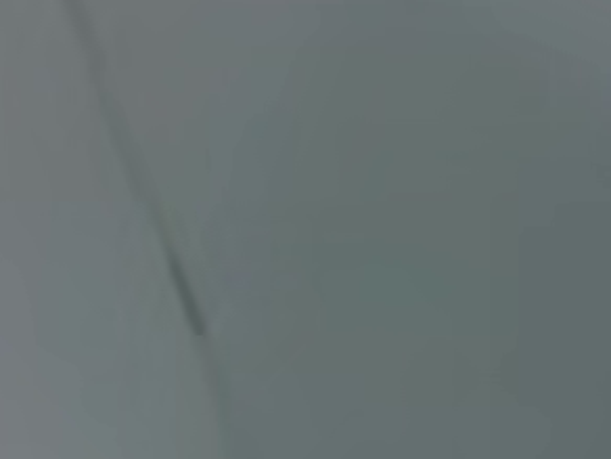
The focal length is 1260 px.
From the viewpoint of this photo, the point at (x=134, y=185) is 74.4 cm away.
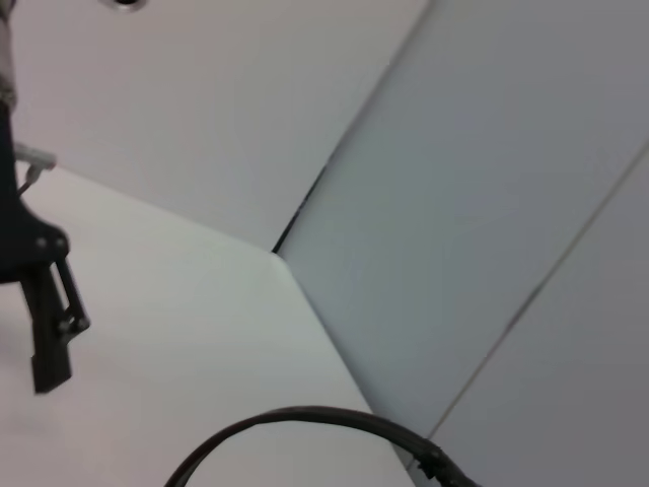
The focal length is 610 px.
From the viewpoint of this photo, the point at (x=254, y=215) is 83.8 cm away.
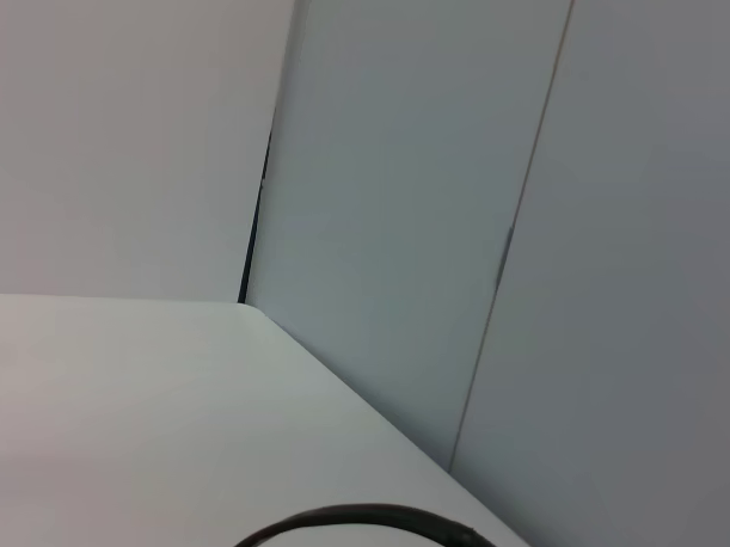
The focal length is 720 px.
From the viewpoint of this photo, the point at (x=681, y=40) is 43.8 cm away.
